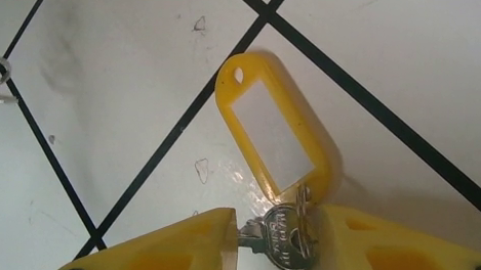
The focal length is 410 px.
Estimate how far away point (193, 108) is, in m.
0.131
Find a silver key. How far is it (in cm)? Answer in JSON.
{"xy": [272, 235], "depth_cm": 10.9}
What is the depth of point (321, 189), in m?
0.106
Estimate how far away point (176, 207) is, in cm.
12.9
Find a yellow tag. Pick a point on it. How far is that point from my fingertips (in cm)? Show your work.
Where the fingertips would meet: pixel (277, 228), depth ≈ 9.3 cm
Yellow tag: pixel (272, 125), depth ≈ 11.4 cm
Ahead = object depth − fingertip depth = 11.4 − 9.3 = 2.1 cm
Right of the fingertips ≈ -0.1 cm
Down from the fingertips ≈ -2.1 cm
Straight-line distance = √(ahead² + right² + down²) = √(2.1² + (-0.1)² + (-2.1)²) = 3.0 cm
